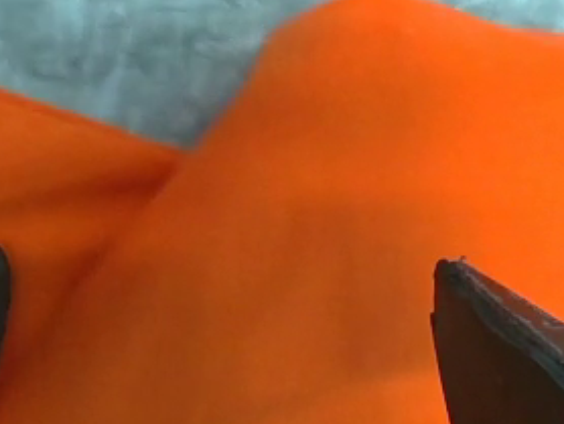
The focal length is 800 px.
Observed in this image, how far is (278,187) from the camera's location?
0.17 metres

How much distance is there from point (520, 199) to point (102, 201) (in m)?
0.10

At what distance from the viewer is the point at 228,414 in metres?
0.17

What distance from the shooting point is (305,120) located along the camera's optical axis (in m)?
0.17

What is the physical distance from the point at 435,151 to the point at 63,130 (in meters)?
0.09

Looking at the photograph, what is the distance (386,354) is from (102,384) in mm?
65

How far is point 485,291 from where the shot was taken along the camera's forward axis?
4.95 inches

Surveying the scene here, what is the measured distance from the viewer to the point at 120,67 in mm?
159

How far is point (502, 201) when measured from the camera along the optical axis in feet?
0.65

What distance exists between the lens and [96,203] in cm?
15.9

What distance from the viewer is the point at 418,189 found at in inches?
7.41

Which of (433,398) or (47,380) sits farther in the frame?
(433,398)

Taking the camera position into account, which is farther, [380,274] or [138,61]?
[380,274]

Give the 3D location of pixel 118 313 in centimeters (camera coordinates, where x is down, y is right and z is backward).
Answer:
(2.1, -3.3, -16.1)

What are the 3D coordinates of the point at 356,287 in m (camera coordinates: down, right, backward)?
(0.017, 0.017, -0.181)

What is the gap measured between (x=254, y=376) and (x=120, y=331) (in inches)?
1.20

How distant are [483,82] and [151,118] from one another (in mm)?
82

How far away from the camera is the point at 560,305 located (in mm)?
211

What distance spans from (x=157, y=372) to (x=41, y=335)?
0.02 meters

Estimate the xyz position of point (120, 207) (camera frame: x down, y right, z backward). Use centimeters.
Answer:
(-0.1, -3.3, -16.1)
